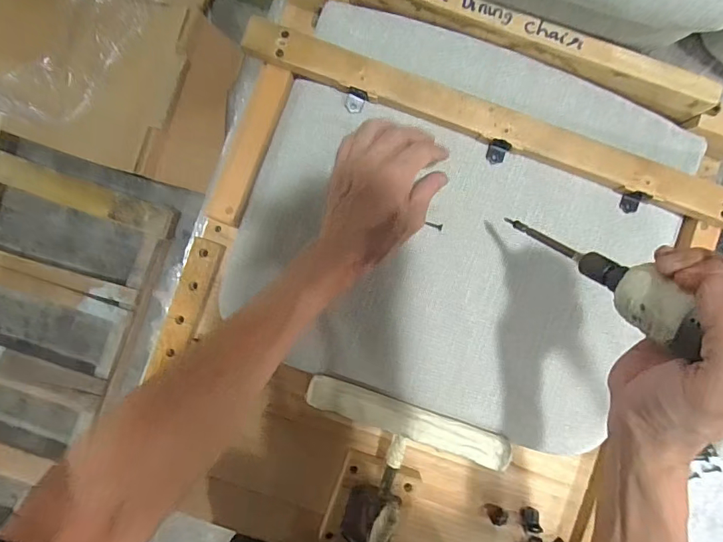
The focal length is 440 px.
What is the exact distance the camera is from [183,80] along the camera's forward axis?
3.555 ft

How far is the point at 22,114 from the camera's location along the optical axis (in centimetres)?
108.8

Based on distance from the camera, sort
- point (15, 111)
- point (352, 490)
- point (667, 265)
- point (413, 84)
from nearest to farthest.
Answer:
point (667, 265) → point (413, 84) → point (352, 490) → point (15, 111)

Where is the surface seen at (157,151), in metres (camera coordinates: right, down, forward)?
(-0.502, -0.296, 1.096)

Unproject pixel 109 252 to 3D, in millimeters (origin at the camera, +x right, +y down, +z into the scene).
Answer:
(-717, -52, 1267)

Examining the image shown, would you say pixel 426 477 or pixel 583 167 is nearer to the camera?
pixel 583 167

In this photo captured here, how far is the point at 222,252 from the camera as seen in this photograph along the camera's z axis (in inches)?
19.59

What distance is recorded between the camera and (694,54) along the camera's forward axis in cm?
54.0

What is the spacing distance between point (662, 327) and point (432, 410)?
24.2cm

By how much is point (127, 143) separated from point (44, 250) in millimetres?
394

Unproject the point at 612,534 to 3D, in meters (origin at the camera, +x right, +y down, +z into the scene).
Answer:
(0.155, 0.163, 0.275)

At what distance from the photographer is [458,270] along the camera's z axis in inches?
17.61

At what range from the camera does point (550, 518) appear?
502 mm

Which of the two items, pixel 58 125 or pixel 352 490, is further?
pixel 58 125

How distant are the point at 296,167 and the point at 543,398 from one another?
13.54 inches

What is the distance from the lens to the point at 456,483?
0.509m

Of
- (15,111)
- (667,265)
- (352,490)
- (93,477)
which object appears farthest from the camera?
(15,111)

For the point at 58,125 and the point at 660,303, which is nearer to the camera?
the point at 660,303

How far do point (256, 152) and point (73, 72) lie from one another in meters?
0.963

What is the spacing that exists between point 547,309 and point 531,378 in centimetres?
7.2

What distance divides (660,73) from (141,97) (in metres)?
1.096

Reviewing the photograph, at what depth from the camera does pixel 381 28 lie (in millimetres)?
461

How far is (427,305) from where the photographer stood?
17.64 inches
